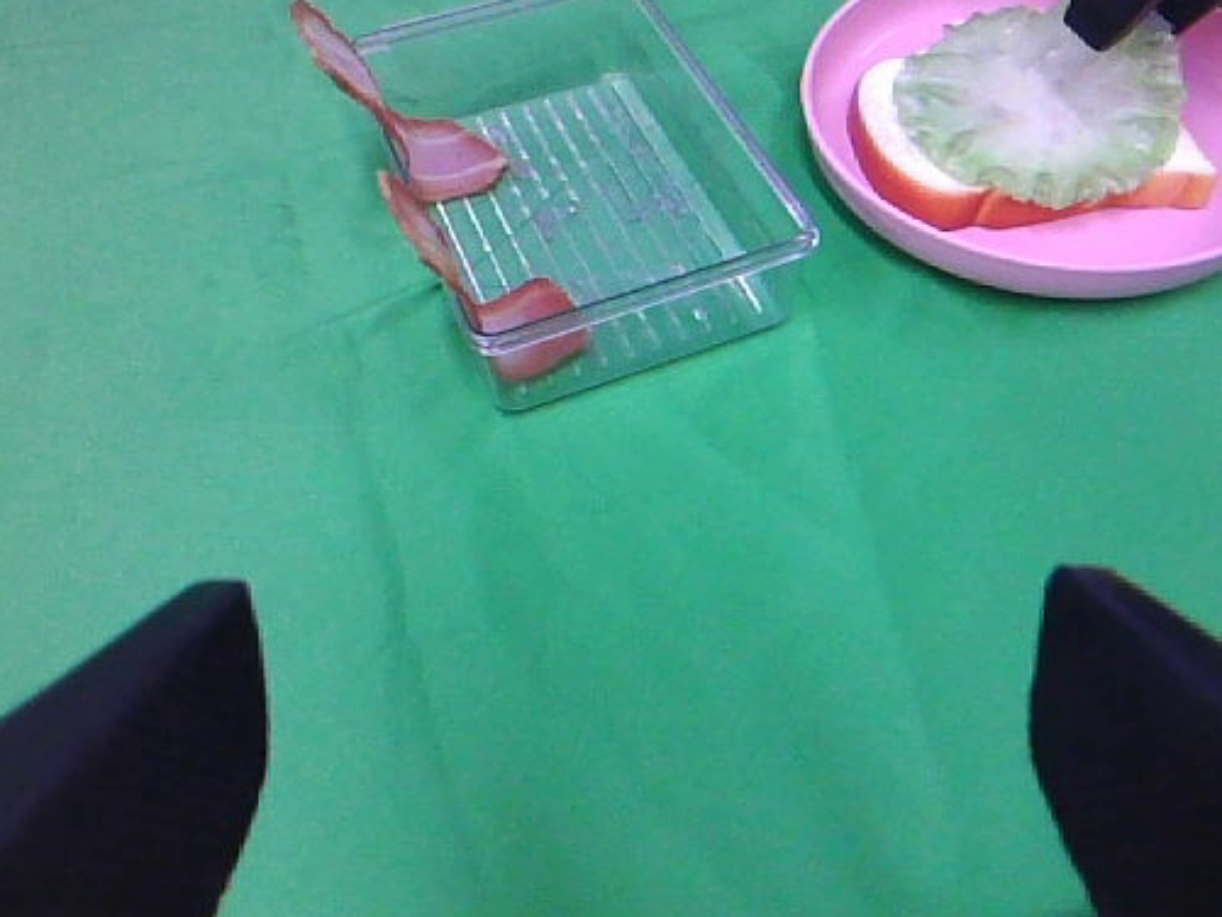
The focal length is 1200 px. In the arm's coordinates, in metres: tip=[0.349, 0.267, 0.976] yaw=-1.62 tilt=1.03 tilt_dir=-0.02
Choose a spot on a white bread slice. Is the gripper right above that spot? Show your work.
White bread slice: at (896, 164)
Where the gripper would land: below the image
Gap right in the image ≈ 0.102 m
Gap up in the image ≈ 0.316 m
Image right, in the arm's axes = (cos(yaw), sin(yaw)) = (cos(-1.62), sin(-1.62)) = (-0.049, -0.999)
Image up, in the arm's axes = (-sin(yaw), cos(yaw)) = (0.999, -0.049)
Move = gap right × image right + gap up × image up = 0.102 × (-0.049, -0.999) + 0.316 × (0.999, -0.049) = (0.311, -0.117) m
Target = tip + move = (0.349, 0.267) + (0.311, -0.117) = (0.660, 0.150) m
Distance to move = √(0.311² + (-0.117)²) = 0.332 m
Lined up (within 0.02 m)? 0.332 ≥ 0.02, so no
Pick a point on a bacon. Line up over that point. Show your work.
Bacon: at (445, 157)
Where the gripper would land: below the image
Gap right in the image ≈ -0.091 m
Gap up in the image ≈ 0.343 m
Image right, in the arm's axes = (cos(yaw), sin(yaw)) = (cos(-1.62), sin(-1.62)) = (-0.049, -0.999)
Image up, in the arm's axes = (-sin(yaw), cos(yaw)) = (0.999, -0.049)
Move = gap right × image right + gap up × image up = -0.091 × (-0.049, -0.999) + 0.343 × (0.999, -0.049) = (0.347, 0.074) m
Target = tip + move = (0.349, 0.267) + (0.347, 0.074) = (0.696, 0.341) m
Distance to move = √(0.347² + 0.074²) = 0.355 m
Lined up already (within 0.02 m)? 0.355 ≥ 0.02, so no
